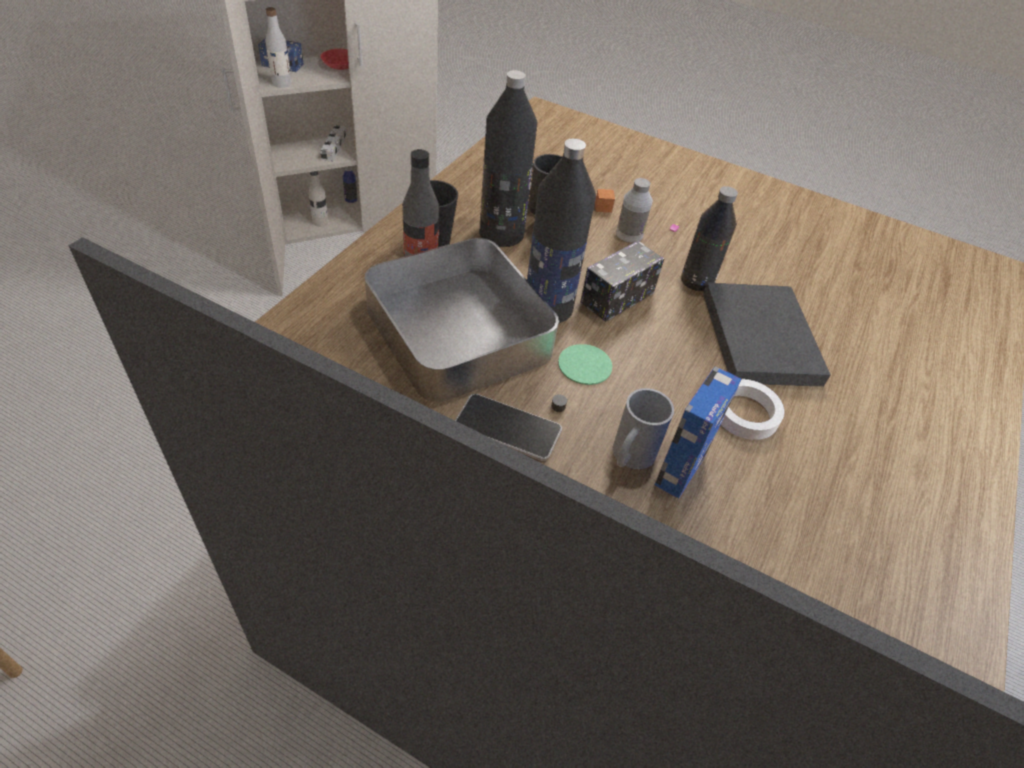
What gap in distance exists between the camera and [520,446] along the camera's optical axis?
3.403 feet

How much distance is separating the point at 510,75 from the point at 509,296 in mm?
359

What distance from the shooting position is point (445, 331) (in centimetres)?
119.1

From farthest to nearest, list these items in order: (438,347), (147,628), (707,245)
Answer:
(147,628) → (707,245) → (438,347)

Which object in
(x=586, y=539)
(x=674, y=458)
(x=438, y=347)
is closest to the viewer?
(x=586, y=539)

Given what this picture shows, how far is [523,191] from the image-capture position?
128.8 centimetres

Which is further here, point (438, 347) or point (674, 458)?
point (438, 347)

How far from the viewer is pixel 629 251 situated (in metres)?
1.256

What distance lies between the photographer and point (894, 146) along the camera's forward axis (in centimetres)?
369.2

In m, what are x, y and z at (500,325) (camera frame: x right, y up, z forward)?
(-0.019, 0.099, 1.213)

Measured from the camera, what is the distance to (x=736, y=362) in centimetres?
116.2

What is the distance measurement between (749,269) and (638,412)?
51.0cm

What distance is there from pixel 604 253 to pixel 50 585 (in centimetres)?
156.0

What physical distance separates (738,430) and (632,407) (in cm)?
18.5

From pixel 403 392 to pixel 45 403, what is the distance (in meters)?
1.606

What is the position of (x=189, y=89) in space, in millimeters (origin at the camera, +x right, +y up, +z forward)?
(-1554, 1419, 3466)

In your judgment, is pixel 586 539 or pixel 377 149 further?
pixel 377 149

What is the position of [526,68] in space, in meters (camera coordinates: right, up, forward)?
(0.079, 1.727, 3.935)

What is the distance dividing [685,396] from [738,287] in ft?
0.914

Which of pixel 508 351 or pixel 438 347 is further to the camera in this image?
pixel 438 347

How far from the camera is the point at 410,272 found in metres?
1.230

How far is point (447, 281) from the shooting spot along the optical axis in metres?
1.278

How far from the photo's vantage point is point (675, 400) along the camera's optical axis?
1135 mm
